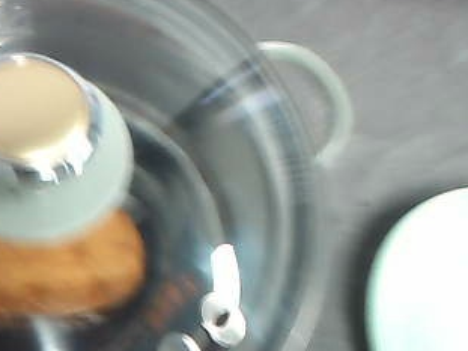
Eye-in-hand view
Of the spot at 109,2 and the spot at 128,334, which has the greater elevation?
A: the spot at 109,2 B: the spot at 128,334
A
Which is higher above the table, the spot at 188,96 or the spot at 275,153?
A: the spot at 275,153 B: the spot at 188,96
A
